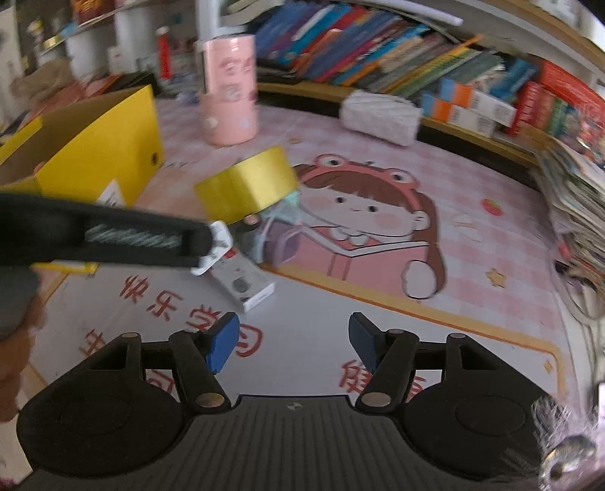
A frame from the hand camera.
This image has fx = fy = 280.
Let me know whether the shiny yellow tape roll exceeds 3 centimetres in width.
yes

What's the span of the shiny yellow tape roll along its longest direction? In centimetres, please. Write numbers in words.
eight centimetres

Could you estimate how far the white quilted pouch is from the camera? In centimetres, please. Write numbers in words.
thirty-eight centimetres

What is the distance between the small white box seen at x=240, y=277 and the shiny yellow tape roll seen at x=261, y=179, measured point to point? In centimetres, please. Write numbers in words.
eight centimetres

